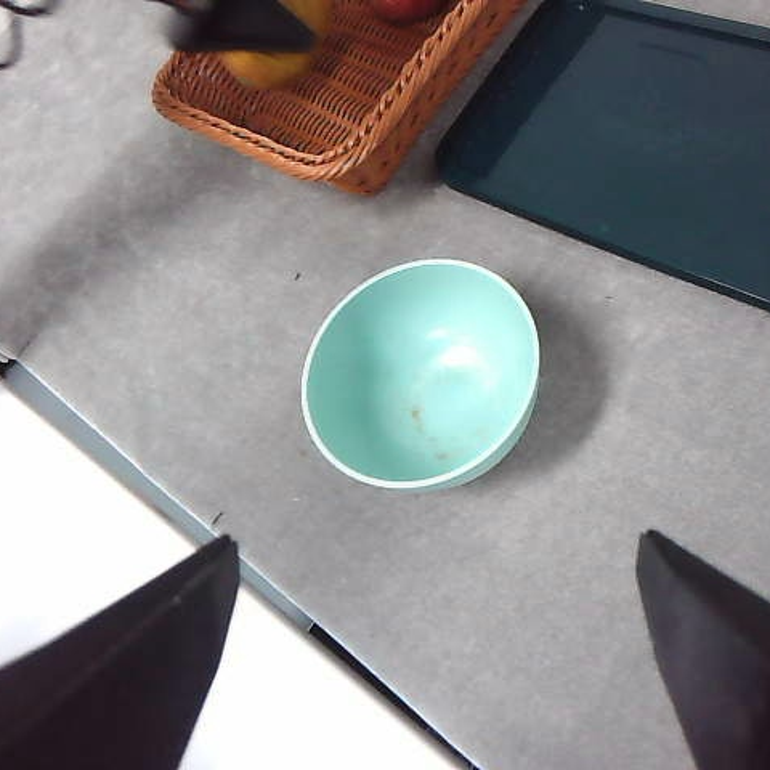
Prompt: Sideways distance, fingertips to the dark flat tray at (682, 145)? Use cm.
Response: I'd say 13.7 centimeters right.

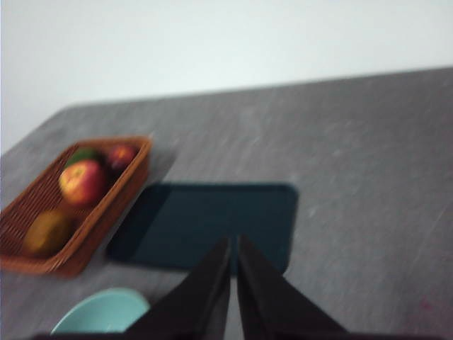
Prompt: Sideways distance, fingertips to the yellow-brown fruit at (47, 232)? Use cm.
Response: I'd say 26.9 centimeters left.

